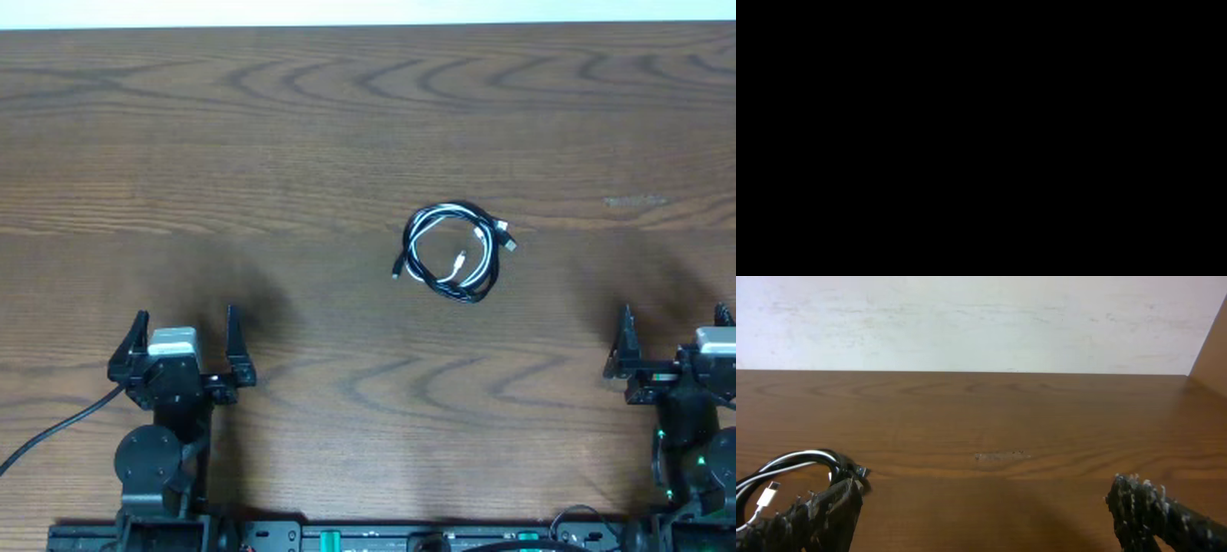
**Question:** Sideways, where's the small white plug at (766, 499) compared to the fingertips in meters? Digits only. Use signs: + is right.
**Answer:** -0.213

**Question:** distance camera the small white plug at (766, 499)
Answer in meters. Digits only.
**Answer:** 0.245

